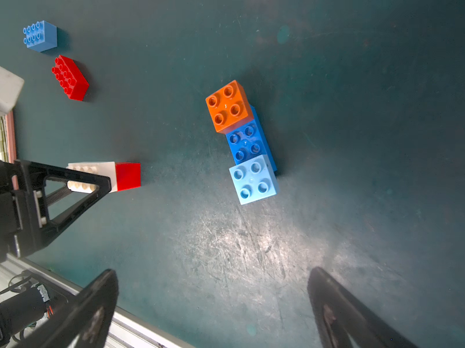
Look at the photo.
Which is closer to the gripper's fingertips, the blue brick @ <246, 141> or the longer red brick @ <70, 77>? blue brick
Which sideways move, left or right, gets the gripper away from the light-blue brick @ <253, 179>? left
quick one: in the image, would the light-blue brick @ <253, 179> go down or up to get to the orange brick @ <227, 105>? up
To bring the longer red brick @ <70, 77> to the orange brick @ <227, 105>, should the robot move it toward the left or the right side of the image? right
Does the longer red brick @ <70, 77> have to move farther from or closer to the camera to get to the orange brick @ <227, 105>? closer
